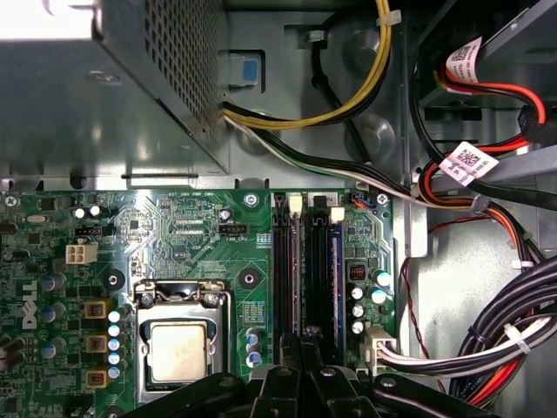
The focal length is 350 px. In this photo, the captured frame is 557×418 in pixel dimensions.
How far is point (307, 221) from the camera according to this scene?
0.19 metres

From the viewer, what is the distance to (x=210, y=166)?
17.1 centimetres

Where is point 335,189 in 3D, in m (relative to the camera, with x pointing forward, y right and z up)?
(0.194, 0.033, 0.014)

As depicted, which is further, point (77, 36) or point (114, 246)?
point (114, 246)

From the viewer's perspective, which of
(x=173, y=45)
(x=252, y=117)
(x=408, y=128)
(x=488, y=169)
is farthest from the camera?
(x=408, y=128)

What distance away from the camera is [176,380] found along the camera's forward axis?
18.4 cm

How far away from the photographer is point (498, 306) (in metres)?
0.14

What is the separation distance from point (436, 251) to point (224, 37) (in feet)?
0.57

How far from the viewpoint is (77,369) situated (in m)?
0.19

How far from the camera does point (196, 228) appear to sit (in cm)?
19.2

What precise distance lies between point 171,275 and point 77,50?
5.98 inches

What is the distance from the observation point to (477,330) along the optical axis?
0.15m

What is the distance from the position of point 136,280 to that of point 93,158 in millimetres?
74

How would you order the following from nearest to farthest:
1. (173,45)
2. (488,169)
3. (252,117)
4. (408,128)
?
(173,45) < (488,169) < (252,117) < (408,128)

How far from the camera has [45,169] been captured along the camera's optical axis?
0.564 ft

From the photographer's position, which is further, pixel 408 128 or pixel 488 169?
pixel 408 128

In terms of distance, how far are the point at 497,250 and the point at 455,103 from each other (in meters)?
0.09

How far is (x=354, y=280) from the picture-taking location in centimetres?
18.5

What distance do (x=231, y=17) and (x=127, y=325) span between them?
0.615 feet

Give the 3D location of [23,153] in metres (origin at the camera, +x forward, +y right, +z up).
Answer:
(0.134, -0.100, 0.024)

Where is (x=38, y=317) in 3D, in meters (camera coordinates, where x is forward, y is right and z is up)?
(0.189, -0.132, -0.057)

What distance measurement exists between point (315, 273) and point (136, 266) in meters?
0.10

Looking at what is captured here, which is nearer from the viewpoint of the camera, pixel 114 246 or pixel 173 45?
pixel 173 45
